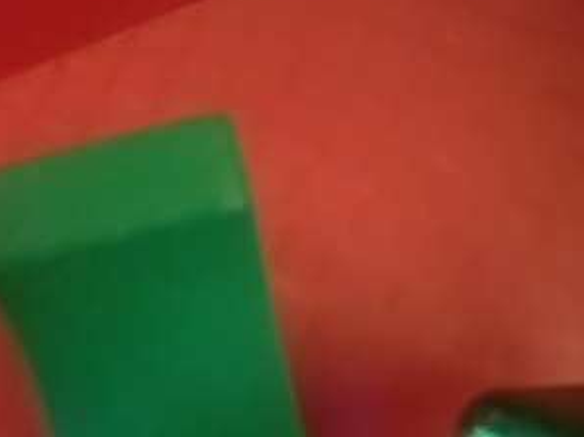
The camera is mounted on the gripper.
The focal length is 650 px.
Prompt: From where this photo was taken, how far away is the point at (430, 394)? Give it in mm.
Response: The depth is 93 mm.

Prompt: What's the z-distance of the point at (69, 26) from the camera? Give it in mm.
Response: That's 97 mm.

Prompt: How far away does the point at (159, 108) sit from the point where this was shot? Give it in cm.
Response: 10.0 cm.

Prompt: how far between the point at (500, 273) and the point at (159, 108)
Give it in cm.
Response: Roughly 5.7 cm in a straight line.

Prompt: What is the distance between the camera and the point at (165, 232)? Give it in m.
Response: Estimated at 0.095 m.

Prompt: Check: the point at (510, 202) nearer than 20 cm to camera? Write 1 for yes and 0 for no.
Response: 1

